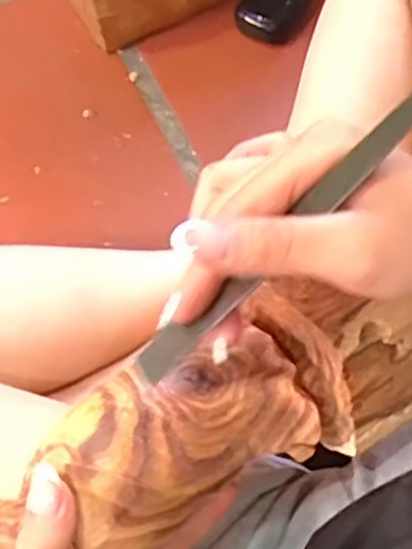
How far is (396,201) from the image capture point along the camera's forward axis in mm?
249

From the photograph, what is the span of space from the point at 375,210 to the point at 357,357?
8.2 cm

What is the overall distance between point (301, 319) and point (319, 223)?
0.079m

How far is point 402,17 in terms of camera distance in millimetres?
434

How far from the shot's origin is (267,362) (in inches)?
12.42

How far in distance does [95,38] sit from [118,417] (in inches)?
18.81

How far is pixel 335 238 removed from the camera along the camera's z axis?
242 millimetres

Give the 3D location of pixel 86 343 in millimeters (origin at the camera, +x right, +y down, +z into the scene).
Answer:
(-72, 41, 459)

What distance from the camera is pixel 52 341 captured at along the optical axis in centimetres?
45.4

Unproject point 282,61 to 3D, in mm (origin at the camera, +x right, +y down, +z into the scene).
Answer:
(71, -196, 654)

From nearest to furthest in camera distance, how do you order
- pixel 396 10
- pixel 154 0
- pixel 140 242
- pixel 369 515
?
pixel 369 515
pixel 396 10
pixel 140 242
pixel 154 0

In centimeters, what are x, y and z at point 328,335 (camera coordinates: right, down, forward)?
(5.2, 2.5, 30.4)

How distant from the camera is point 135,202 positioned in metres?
0.596

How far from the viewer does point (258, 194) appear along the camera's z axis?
0.836 feet

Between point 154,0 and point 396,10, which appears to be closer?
point 396,10

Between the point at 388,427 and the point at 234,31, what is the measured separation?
1.480ft

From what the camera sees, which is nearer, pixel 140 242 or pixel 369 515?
pixel 369 515

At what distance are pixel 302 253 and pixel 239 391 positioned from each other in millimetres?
84

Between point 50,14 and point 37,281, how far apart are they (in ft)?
1.119

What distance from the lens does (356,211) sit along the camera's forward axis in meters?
0.246

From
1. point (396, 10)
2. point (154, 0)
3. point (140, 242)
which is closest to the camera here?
point (396, 10)

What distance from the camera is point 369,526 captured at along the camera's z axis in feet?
1.009
